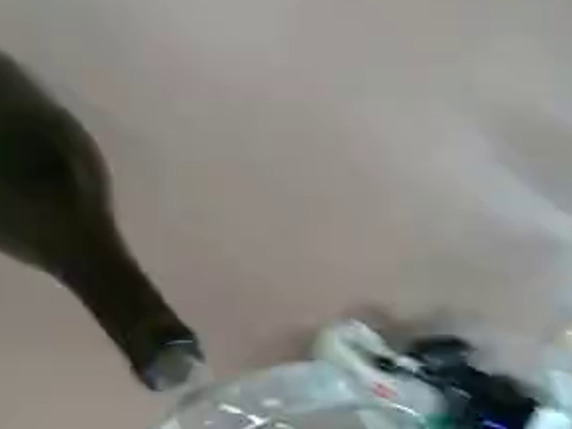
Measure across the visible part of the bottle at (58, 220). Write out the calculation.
Actual size ≈ 6.4 cm
Endpoints: (19, 259), (107, 172)
Size in the image = √((107 − 19)² + (259 − 172)²) = 124 px
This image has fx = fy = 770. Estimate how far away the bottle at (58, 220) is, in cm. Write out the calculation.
Distance from the camera = focal length × actual size / size in the image = 770 × 6.4 / 124 = 39.7 cm
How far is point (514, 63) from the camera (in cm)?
78.8
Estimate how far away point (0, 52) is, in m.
0.515
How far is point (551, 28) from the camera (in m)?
0.792
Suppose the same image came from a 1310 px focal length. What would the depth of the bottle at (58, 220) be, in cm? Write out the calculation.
Distance from the camera = focal length × actual size / size in the image = 1310 × 6.4 / 124 = 67.6 cm
